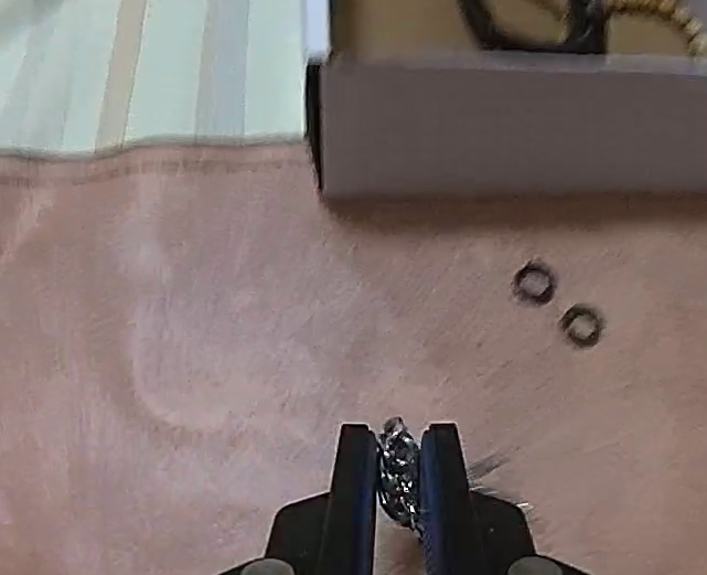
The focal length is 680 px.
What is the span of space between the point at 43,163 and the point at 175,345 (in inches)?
3.56

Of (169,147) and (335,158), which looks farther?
(169,147)

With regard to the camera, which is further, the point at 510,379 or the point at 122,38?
the point at 122,38

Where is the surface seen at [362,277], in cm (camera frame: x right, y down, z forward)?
(0.3, -0.3, 21.7)

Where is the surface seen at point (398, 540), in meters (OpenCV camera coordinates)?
(0.012, 0.073, 0.185)

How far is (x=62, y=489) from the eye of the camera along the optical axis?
18.5cm

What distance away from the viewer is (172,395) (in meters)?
0.199

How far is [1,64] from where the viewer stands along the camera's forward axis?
24.8 cm

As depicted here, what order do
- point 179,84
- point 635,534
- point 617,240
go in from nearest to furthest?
point 635,534 → point 617,240 → point 179,84

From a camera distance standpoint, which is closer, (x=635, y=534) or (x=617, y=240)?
(x=635, y=534)

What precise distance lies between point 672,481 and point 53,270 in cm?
21.4

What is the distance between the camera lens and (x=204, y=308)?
211 millimetres

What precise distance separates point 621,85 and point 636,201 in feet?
0.226

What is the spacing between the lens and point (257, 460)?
0.632ft

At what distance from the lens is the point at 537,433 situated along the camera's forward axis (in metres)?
0.198

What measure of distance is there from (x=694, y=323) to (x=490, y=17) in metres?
0.140

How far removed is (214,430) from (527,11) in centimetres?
21.2

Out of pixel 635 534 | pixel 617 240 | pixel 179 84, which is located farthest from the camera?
pixel 179 84

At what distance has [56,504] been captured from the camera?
18.3 centimetres

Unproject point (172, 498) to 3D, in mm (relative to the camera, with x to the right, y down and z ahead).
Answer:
(-53, 62, 187)

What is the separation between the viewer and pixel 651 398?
0.202m

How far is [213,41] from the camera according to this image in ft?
0.838

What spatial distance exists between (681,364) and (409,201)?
10.8cm
